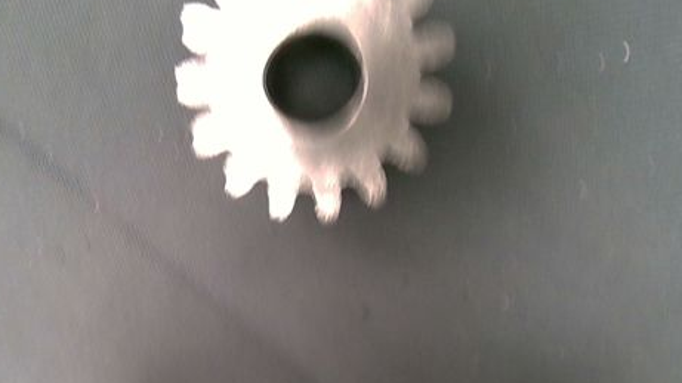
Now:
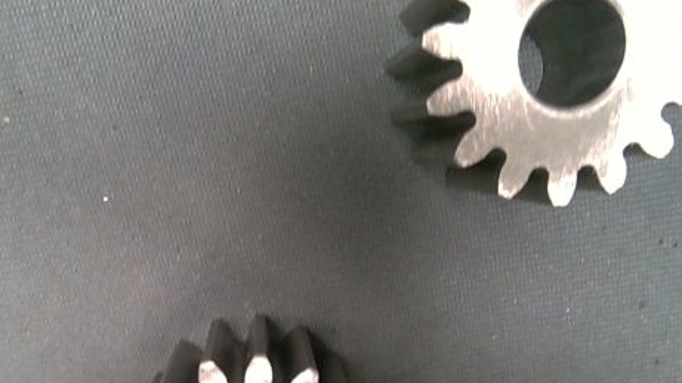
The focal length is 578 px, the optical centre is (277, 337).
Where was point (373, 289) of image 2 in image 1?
out of view
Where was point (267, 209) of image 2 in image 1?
out of view
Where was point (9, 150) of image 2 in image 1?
out of view
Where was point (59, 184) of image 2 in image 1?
out of view
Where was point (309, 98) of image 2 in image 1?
out of view
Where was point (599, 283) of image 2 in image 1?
out of view
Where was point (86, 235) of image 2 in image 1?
out of view
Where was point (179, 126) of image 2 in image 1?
out of view
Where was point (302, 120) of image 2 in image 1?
out of view
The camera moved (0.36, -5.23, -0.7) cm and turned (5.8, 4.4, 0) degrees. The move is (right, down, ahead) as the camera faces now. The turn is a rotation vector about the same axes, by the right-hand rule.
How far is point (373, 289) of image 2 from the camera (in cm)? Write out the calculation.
Same point in image 1: out of view, so can't triangulate
Estimated depth: about 11.2 cm
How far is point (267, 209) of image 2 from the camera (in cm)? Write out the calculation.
Same point in image 1: out of view, so can't triangulate
Estimated depth: about 10.6 cm
